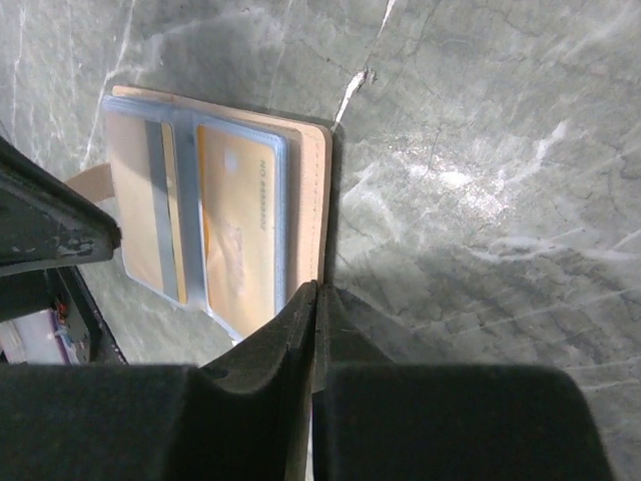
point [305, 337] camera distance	9.8 centimetres
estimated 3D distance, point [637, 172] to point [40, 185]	17.5 centimetres
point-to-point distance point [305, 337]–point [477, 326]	4.8 centimetres
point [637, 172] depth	8.1 centimetres
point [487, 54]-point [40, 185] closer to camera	Point [487, 54]
